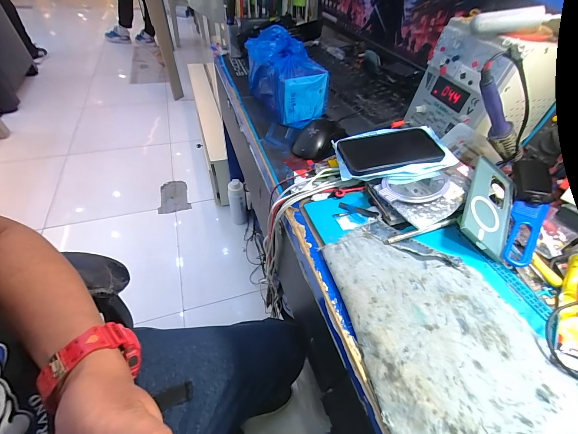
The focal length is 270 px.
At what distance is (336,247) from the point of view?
0.361m

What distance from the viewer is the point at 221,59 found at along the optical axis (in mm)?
806

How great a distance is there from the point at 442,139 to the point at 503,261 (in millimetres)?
214

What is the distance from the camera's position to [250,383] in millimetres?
477

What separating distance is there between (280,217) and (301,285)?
0.221 meters

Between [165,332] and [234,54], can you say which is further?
[234,54]

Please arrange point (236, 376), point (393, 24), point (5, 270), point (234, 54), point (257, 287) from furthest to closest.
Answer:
point (257, 287)
point (234, 54)
point (393, 24)
point (236, 376)
point (5, 270)

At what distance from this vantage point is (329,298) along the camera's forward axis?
1.070ft

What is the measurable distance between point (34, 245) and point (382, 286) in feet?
1.333

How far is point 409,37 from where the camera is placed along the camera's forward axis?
2.085 feet

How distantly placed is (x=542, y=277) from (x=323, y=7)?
3.174 ft

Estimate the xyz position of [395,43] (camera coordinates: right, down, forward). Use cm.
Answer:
(27.3, -44.6, 68.7)

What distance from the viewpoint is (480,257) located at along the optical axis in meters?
0.367

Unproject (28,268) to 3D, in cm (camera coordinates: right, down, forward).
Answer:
(-26.6, 5.3, 27.3)

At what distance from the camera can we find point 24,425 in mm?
222

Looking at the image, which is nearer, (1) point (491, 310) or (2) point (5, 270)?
(2) point (5, 270)

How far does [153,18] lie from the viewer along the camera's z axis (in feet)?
7.223

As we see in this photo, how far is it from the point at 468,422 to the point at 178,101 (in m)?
2.851

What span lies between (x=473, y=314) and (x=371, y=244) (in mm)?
139

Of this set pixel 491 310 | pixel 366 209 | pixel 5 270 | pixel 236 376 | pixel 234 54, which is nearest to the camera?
pixel 5 270

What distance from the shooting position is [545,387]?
26.6 cm

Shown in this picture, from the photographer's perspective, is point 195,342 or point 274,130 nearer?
point 195,342

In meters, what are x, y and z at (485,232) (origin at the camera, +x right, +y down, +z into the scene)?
(0.275, 0.022, 0.373)
